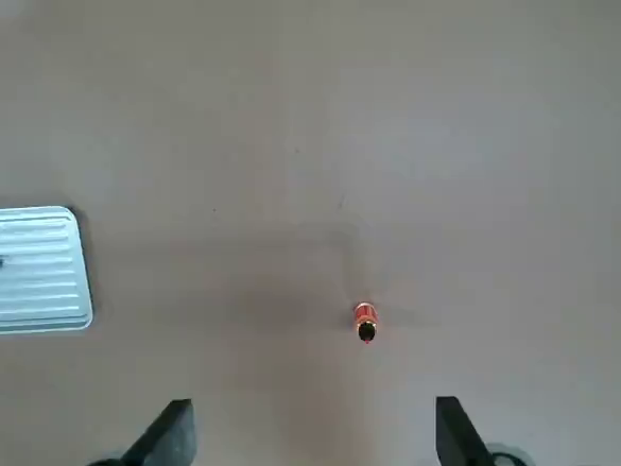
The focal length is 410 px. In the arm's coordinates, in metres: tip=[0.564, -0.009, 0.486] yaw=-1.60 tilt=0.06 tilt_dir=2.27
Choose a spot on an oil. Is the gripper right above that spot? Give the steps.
Oil: pixel (365, 324)
Where the gripper would land: (349, 244)
Offset right in the picture ≈ 0.023 m
Offset up in the picture ≈ -0.105 m
Picture right, in the arm's axes = (cos(yaw), sin(yaw)) = (cos(-1.60), sin(-1.60)) = (-0.029, -1.000)
Picture up, in the arm's axes = (-sin(yaw), cos(yaw)) = (1.000, -0.029)
Move = offset right × picture right + offset up × picture up = 0.023 × (-0.029, -1.000) + (-0.105) × (1.000, -0.029) = (-0.106, -0.020) m
New position = tip + move = (0.564, -0.009) + (-0.106, -0.020) = (0.458, -0.029) m
Distance to move = √((-0.106)² + (-0.020)²) = 0.108 m
Lined up (within 0.02 m)? 0.108 ≥ 0.02, so no
